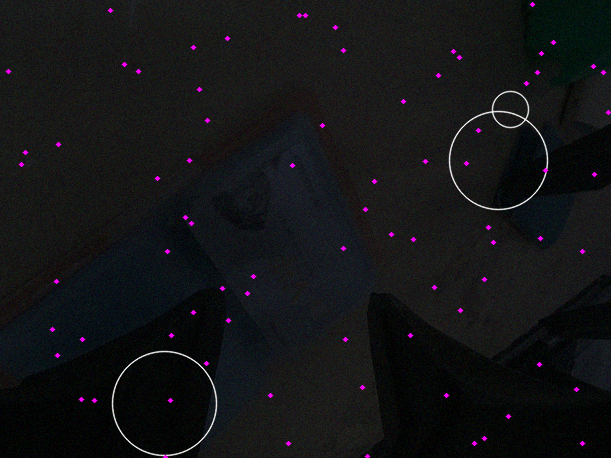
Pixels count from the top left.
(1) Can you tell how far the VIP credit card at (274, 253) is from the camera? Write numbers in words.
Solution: Seventeen centimetres.
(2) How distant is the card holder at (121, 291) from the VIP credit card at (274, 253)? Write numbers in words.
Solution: Six centimetres.
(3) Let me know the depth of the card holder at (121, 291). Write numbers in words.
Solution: Fourteen centimetres.
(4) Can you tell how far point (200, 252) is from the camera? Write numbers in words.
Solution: Sixteen centimetres.
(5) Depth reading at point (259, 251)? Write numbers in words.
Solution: Seventeen centimetres.
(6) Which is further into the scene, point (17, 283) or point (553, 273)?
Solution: Point (553, 273).
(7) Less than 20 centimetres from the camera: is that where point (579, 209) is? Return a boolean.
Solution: False
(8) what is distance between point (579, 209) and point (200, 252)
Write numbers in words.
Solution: Forty-four centimetres.
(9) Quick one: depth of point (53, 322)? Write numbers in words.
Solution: Thirteen centimetres.
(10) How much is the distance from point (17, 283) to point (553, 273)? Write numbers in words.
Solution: Forty-seven centimetres.
